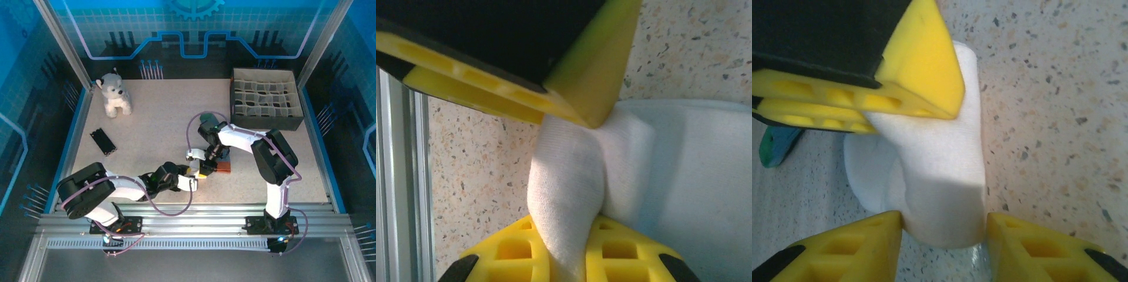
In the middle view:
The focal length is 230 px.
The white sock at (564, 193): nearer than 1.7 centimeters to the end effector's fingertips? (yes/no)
no
